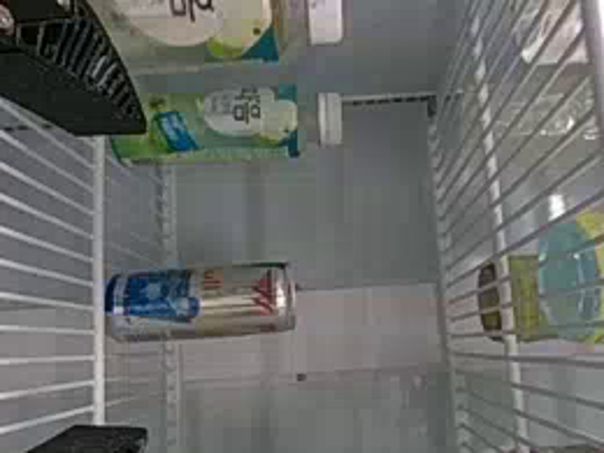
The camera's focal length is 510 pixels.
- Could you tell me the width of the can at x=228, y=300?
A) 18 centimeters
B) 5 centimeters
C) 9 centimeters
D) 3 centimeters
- B
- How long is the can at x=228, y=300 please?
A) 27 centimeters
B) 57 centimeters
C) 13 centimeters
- C
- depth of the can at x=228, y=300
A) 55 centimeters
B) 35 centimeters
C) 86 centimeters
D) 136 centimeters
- B
